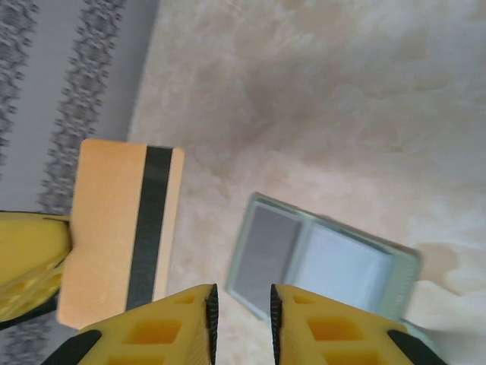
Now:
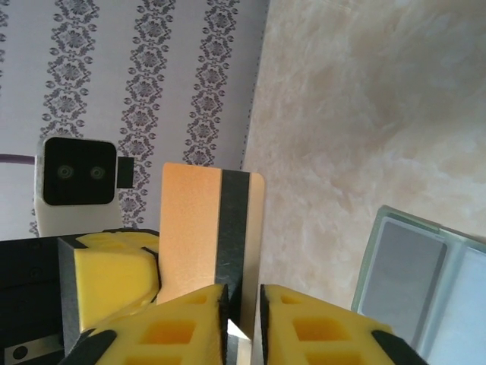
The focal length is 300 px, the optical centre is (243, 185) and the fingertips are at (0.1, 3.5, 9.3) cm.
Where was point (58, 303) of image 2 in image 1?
out of view
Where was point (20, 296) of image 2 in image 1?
out of view
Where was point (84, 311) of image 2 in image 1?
out of view
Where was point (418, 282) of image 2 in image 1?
[278, 257]
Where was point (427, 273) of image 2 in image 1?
[285, 248]
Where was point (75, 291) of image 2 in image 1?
out of view
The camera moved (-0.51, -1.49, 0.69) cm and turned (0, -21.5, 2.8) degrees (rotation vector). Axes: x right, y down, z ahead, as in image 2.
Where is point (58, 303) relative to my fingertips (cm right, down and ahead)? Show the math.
In image 1: out of view, so can't triangulate
Estimated depth ≈ 16.3 cm
Right of the camera ≈ -10.2 cm
Down from the camera ≈ 6.5 cm
Offset = (right, down, depth) − fingertips = (-10.2, 6.5, 16.3) − (0.1, 3.5, 9.3) = (-10.3, 3.0, 7.0) cm
Between the fingers? no
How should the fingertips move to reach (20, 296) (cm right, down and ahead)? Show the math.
In image 1: out of view, so can't triangulate
Estimated depth ≈ 15.2 cm
Right of the camera = (x − centre x) × depth ÷ focal length = (20 − 243) × 15.2 ÷ 300 = -11.3 cm
Down from the camera = (y − centre y) × depth ÷ focal length = (296 − 185) × 15.2 ÷ 300 = 5.6 cm
Offset = (right, down, depth) − fingertips = (-11.3, 5.6, 15.2) − (0.1, 3.5, 9.3) = (-11.4, 2.1, 5.9) cm
Between the fingers? no
